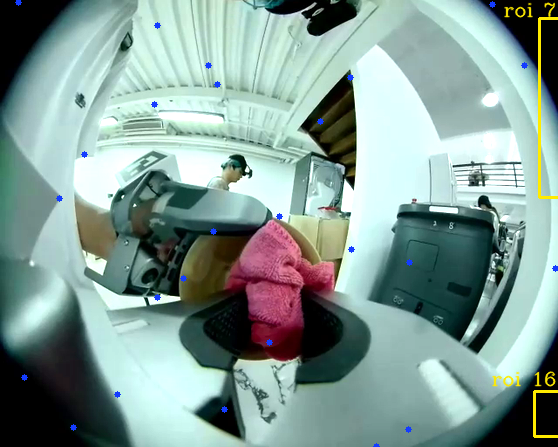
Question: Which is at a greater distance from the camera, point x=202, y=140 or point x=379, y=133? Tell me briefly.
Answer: Point x=202, y=140, it's more distant.

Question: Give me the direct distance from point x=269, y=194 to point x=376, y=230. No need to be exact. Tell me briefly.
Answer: About 9 feet.

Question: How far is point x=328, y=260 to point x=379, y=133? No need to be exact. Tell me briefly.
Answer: Somewhere around 3 feet.

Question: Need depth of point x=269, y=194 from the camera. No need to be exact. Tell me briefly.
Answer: Roughly 11 feet.

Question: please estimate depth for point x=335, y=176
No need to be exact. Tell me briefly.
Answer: Roughly 5 feet.

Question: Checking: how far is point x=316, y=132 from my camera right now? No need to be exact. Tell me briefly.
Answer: Estimated at 7 feet.

